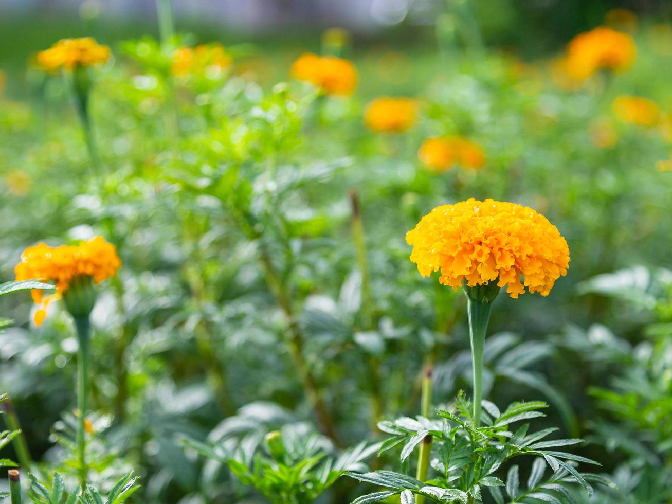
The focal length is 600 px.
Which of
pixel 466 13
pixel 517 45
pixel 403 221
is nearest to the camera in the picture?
pixel 403 221

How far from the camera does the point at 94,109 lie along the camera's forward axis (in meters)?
2.26

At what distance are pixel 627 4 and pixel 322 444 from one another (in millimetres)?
11070

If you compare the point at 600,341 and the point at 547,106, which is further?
the point at 547,106

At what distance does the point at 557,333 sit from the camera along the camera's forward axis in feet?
6.90

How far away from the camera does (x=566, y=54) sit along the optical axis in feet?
28.4

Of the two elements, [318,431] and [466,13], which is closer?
[318,431]

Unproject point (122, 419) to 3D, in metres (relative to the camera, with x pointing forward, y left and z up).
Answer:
(1.71, 0.61, -0.48)

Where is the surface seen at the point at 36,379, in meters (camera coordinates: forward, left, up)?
(1.77, 0.88, -0.37)

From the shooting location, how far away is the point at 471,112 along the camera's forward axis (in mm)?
2173

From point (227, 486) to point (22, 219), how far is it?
4.54ft

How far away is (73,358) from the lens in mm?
1793

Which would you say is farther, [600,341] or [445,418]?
[600,341]

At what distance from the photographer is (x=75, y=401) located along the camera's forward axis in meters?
1.85

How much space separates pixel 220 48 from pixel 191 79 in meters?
0.13

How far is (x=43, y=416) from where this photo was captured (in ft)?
6.72

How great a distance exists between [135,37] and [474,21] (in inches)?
396

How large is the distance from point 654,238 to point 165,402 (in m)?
1.98

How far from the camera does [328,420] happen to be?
1506mm

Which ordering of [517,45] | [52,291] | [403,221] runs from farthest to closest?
1. [517,45]
2. [403,221]
3. [52,291]

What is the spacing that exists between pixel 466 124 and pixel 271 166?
3.37 feet

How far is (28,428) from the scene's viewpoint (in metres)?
2.05

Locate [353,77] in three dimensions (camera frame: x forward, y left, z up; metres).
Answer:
(2.04, -0.06, 0.59)
